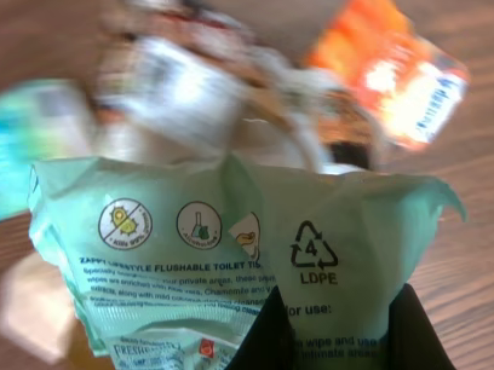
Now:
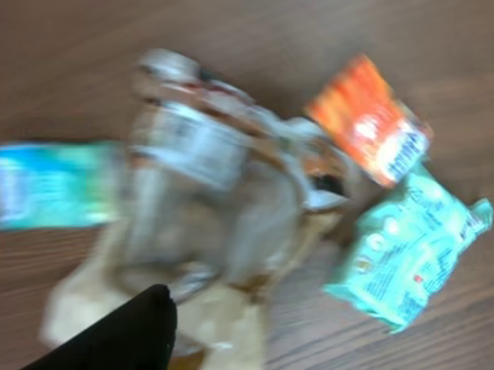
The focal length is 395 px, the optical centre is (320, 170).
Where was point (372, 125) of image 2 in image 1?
[387, 71]
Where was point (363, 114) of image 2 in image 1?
[375, 58]
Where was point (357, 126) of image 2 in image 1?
[368, 74]
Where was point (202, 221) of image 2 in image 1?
hidden
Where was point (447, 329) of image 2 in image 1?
[487, 322]
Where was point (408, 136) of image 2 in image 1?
[439, 82]
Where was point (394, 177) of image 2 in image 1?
[425, 138]
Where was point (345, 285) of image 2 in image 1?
hidden
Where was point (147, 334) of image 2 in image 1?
on the gripper
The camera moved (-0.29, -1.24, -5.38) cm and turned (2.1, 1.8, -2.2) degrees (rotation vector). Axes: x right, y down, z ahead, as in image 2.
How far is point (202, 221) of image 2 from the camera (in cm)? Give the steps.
Match in image 1: hidden, so can't triangulate
Estimated depth ~ 25.6 cm
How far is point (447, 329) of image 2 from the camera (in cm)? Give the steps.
Match in image 1: (487, 322)
Lens distortion: small
Without the rotation = (487, 322) rotated by (-2.1, -1.8, 2.2) degrees = (469, 343)
Disparity in x = 469 - 447 = 22 px
Pixels from centre = 469 - 320 = 149 px
Depth = (focal length * move right - pixels from centre * move ahead) / disparity = (395 * (-0.29) - 149 * (-5.38)) / 22 = (-114.55 - (-801.62)) / 22 = 687.07 / 22 = 31.2 cm
